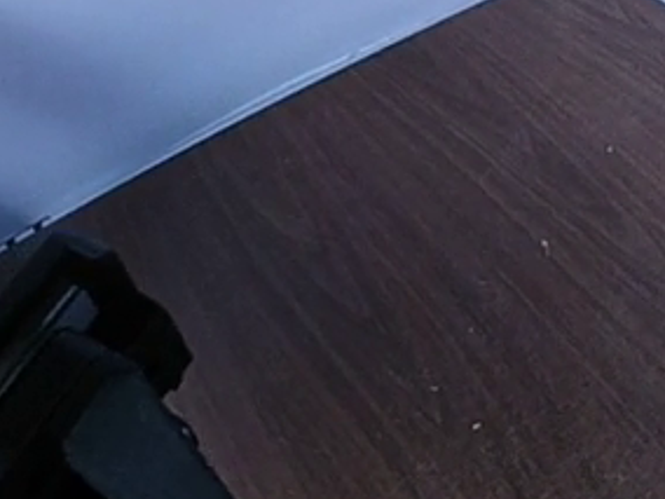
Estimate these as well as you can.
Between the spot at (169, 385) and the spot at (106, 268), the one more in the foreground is the spot at (106, 268).
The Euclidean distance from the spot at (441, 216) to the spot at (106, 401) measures 48.3 cm.
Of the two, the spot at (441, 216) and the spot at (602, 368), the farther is the spot at (441, 216).
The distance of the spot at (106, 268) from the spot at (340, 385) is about 38.4 cm.
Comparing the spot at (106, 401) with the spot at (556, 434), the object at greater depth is the spot at (556, 434).
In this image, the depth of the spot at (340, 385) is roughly 52.3 cm.
